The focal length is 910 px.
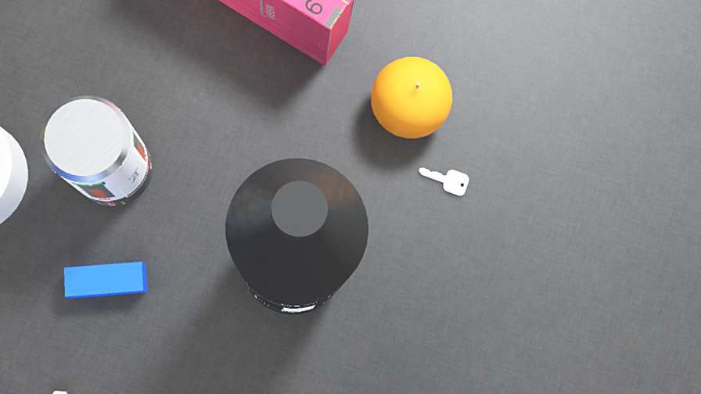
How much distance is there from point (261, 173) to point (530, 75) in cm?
36.6

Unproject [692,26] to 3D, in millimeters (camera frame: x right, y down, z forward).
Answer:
(320, -160, 851)

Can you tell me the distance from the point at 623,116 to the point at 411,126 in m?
0.210

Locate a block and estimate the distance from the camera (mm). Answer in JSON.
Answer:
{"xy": [105, 280], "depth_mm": 751}

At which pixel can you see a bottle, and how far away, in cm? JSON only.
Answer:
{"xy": [296, 234], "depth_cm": 47.9}

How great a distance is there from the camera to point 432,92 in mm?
757

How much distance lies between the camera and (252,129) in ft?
2.639

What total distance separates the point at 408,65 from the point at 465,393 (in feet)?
0.932

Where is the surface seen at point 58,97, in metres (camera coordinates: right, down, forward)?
(-0.256, -0.087, 0.797)

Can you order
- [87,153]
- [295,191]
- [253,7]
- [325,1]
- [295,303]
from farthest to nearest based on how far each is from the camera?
[253,7] > [325,1] > [87,153] > [295,303] > [295,191]

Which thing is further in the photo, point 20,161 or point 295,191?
point 20,161

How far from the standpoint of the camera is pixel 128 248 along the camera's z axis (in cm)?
77.9

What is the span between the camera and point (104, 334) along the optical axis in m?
0.766

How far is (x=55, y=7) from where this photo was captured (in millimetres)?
810

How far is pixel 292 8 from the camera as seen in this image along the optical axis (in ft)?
2.403

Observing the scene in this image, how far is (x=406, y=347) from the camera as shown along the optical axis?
0.783 m

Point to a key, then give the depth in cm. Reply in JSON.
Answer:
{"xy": [449, 180], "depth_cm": 80.7}

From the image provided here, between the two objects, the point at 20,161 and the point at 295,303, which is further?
the point at 20,161

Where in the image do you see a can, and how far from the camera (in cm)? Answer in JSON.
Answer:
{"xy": [96, 150], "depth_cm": 66.9}

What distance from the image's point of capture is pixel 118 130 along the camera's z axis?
672 millimetres

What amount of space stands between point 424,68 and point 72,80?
1.013 ft
